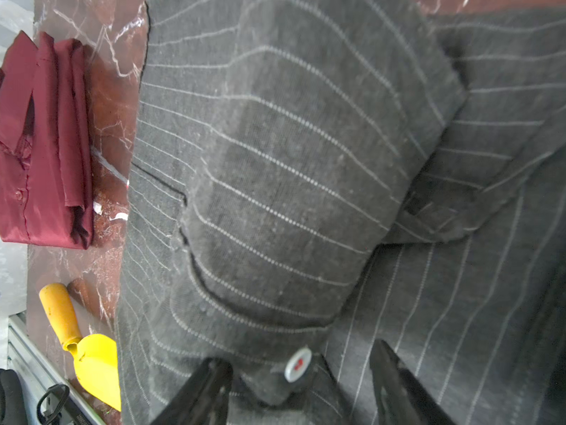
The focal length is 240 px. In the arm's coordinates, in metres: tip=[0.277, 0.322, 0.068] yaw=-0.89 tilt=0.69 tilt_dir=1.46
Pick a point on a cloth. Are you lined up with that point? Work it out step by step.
Cloth: at (37, 121)
Where the gripper would land if it went straight down: (296, 350)
Offset right in the image: about -0.365 m
Offset up in the image: about 0.154 m
Image right, in the arm's axes = (cos(yaw), sin(yaw)) = (cos(-0.89), sin(-0.89)) = (0.629, -0.777)
Image up, in the arm's axes = (-sin(yaw), cos(yaw)) = (0.777, 0.629)
Move = offset right * image right + offset up * image up = -0.365 * (0.629, -0.777) + 0.154 * (0.777, 0.629) = (-0.110, 0.380) m
Target = tip + move = (0.277, 0.322) + (-0.110, 0.380) = (0.167, 0.702) m
Distance to move = sqrt((-0.110)^2 + 0.380^2) = 0.396 m
Lined up (within 0.02 m)? 0.396 >= 0.02, so no
